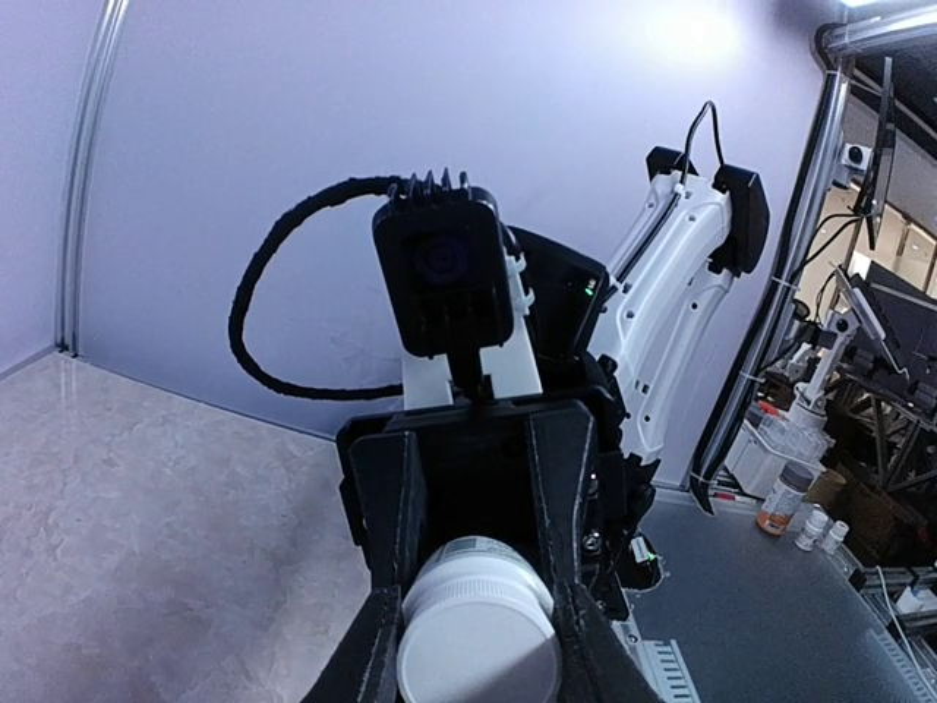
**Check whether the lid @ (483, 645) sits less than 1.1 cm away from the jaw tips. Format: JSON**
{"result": false}

